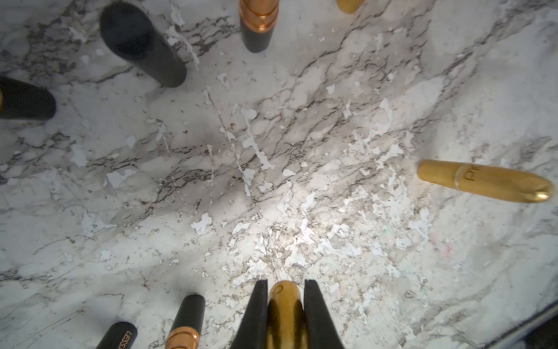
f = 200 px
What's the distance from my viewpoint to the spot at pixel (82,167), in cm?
12 centimetres
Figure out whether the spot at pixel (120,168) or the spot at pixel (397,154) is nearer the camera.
the spot at pixel (120,168)
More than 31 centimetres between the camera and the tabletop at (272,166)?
no
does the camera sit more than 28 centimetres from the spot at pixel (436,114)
no
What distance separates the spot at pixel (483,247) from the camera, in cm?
21 centimetres
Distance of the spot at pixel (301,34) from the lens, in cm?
13 centimetres
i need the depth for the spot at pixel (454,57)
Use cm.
16 centimetres
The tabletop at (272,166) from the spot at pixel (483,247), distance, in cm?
24 centimetres
